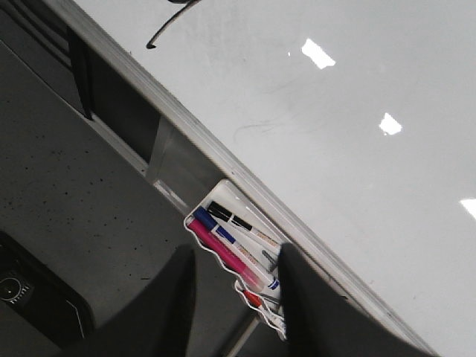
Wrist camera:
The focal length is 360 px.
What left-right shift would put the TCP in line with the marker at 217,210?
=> Left: 2.7 centimetres.
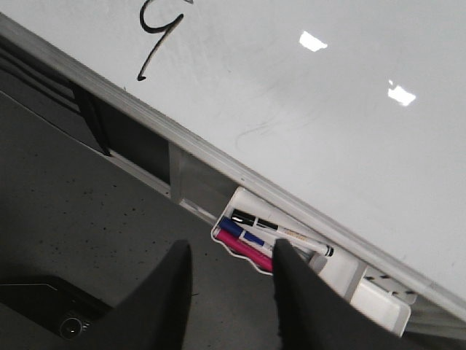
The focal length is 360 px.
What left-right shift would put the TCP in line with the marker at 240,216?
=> Right: 1.0 centimetres.
